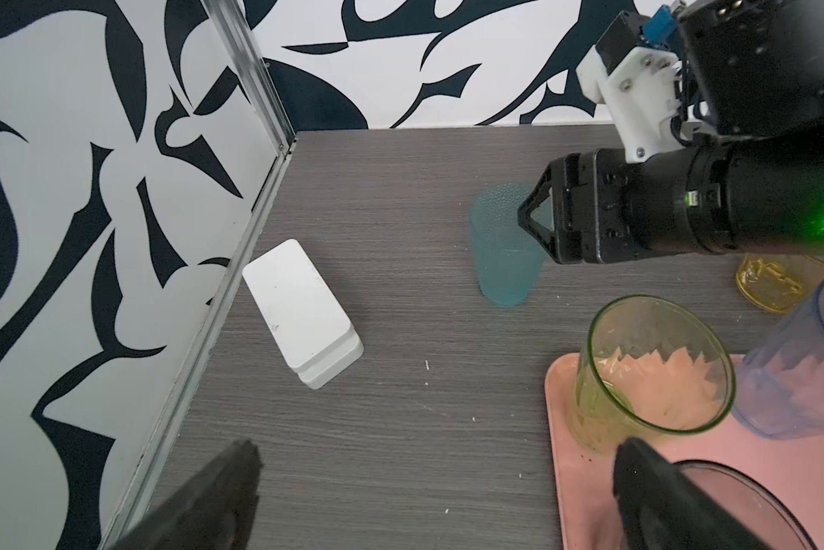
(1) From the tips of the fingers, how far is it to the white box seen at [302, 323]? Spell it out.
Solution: thirty centimetres
